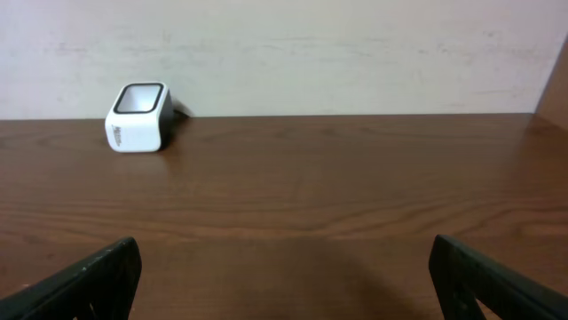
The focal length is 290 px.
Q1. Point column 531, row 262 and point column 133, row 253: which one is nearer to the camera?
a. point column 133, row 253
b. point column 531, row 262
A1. a. point column 133, row 253

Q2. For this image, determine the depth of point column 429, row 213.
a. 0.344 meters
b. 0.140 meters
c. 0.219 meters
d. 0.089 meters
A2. a. 0.344 meters

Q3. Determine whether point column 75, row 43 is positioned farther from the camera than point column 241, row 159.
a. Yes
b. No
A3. a. Yes

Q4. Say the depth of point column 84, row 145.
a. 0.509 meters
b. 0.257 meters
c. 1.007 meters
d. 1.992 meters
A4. a. 0.509 meters

